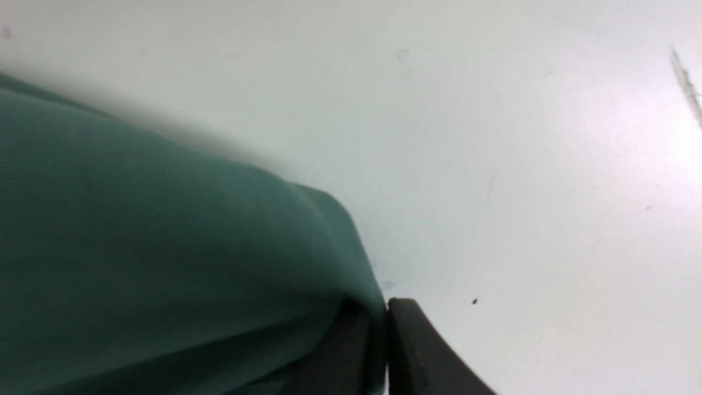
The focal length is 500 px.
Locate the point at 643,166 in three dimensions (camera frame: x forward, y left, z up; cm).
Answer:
(13.5, -7.6, 1.1)

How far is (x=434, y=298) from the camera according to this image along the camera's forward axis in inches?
5.73

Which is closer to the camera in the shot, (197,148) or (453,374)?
(453,374)

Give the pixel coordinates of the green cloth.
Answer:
(164, 246)

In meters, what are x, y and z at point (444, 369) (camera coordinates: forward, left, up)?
(0.083, -0.014, -0.027)

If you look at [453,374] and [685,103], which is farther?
[685,103]

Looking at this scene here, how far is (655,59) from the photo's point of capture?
0.126m

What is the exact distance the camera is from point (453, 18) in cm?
12.3

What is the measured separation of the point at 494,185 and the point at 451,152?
15 millimetres

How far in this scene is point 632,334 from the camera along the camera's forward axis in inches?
5.92

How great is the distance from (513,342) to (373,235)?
0.055 metres

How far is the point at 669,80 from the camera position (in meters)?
0.128

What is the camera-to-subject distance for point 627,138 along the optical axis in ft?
0.434

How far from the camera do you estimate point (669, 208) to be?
138 millimetres

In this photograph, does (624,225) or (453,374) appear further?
(624,225)

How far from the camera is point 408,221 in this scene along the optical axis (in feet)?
0.452

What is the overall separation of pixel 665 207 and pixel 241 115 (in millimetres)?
118

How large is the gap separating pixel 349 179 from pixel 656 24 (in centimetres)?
8.6
